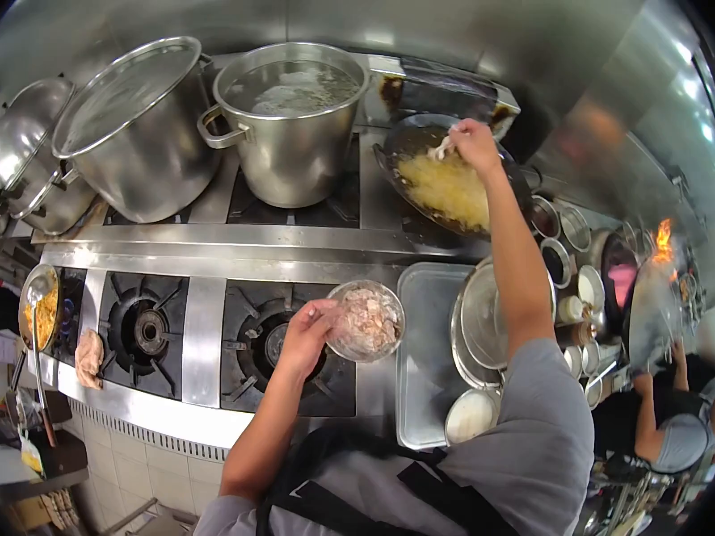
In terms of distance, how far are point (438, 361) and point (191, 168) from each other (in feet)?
2.42

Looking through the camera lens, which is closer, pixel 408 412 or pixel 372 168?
pixel 408 412

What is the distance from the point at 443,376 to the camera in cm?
59.6

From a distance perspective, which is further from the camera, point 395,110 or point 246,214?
point 395,110

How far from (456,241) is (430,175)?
0.572 feet

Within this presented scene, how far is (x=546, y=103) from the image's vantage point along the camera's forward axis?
0.59 m

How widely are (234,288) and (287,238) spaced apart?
0.563 feet

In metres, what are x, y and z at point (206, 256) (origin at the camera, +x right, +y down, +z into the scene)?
(-0.363, -0.026, 0.594)

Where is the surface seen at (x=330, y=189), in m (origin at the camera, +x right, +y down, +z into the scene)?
(-0.057, -0.171, 0.581)

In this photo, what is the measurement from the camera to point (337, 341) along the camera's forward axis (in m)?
0.57

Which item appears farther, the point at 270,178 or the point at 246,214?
the point at 246,214

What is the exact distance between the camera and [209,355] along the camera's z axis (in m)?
0.54

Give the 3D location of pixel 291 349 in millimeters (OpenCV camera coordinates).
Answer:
(-95, 118, 382)

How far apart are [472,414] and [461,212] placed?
18.83 inches

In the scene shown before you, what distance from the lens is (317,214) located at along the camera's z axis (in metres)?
0.59

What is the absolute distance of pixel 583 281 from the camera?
26.51 inches

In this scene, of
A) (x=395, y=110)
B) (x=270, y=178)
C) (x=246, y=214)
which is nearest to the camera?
(x=270, y=178)

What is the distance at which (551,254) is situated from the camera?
739 mm

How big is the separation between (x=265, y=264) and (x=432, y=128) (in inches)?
21.92

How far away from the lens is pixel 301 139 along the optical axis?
0.43 meters

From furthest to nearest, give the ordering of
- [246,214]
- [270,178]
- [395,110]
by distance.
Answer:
[395,110], [246,214], [270,178]

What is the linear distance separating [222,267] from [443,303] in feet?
1.75

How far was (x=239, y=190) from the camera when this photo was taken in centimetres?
58.1
